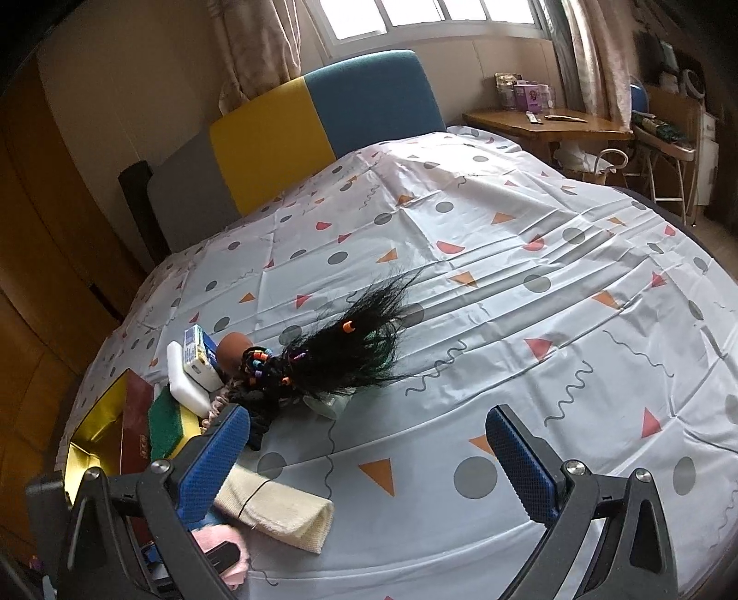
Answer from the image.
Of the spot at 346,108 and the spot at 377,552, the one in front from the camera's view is the spot at 377,552.
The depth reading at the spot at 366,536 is sixteen centimetres.
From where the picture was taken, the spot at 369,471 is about nineteen centimetres away.
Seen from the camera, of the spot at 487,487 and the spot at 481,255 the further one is the spot at 481,255.
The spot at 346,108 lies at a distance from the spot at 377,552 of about ninety-nine centimetres.
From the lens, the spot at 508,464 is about eight centimetres away.
